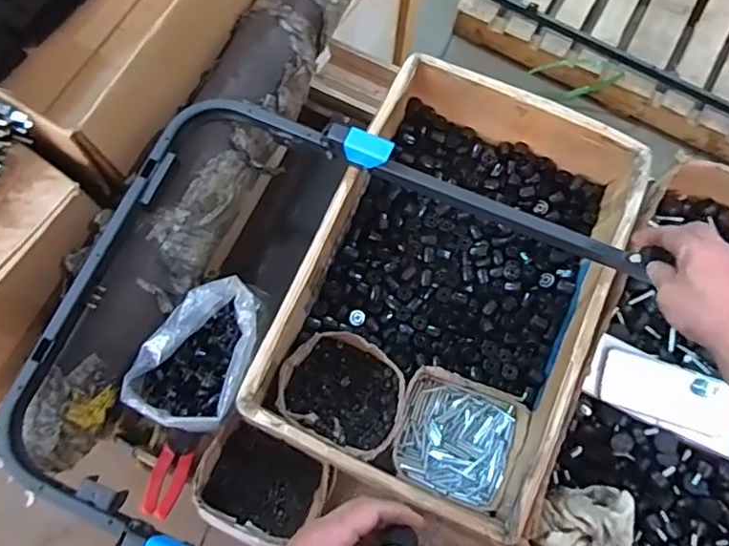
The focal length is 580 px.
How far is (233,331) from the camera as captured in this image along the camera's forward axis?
717mm

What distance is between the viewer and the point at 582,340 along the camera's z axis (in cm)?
68.4

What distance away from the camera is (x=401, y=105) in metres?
0.841

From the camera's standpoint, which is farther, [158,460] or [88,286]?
[158,460]

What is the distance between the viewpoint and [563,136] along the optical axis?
2.567 ft

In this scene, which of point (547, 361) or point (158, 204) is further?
point (547, 361)

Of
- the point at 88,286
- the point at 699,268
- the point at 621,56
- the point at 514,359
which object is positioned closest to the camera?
the point at 699,268

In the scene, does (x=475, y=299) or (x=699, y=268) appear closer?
(x=699, y=268)

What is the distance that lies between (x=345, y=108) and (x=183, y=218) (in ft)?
1.370

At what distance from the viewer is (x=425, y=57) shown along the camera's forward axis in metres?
0.765

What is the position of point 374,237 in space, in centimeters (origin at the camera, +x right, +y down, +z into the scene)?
(1.3, -5.2, 83.2)

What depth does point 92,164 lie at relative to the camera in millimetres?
697

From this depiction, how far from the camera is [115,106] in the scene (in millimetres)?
661

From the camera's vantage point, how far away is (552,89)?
1.668m

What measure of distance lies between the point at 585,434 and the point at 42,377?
660 millimetres

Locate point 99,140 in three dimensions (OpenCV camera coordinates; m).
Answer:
(-0.311, -0.155, 0.668)

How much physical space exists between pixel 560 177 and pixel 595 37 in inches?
39.66

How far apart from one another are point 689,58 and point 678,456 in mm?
1302

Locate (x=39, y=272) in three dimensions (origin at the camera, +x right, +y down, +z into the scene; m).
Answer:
(-0.385, -0.001, 0.677)

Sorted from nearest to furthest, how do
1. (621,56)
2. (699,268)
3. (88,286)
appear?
(699,268) < (88,286) < (621,56)

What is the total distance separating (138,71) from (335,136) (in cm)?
24.6

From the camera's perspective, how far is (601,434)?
762 millimetres

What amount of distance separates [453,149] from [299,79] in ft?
0.825
